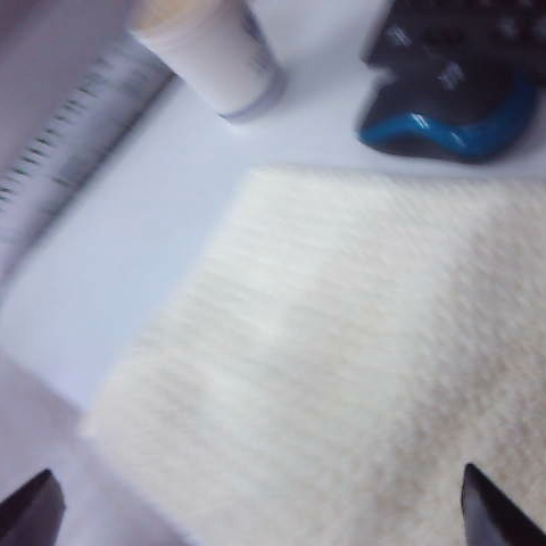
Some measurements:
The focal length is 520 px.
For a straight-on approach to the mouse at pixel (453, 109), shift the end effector 73 mm right and 17 mm up.
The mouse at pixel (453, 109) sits 251 mm from the camera.
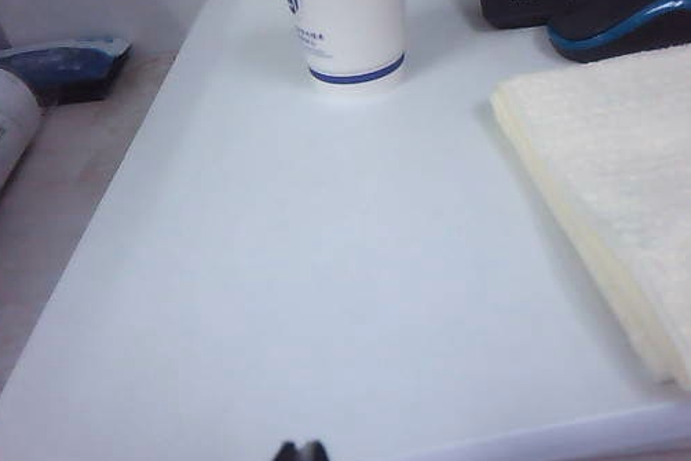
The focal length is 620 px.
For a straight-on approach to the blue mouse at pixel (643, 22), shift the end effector 148 mm right and 6 mm up.
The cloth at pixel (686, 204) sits 215 mm from the camera.
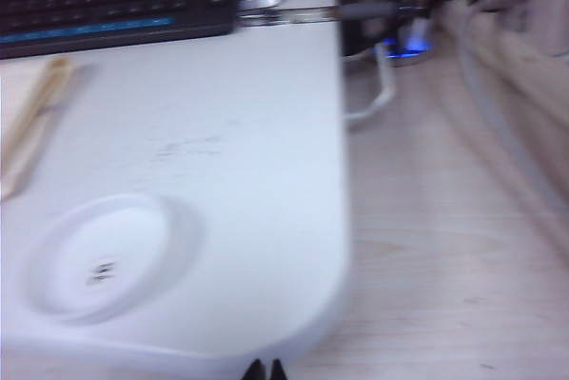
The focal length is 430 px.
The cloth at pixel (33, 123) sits 279 mm from the camera.
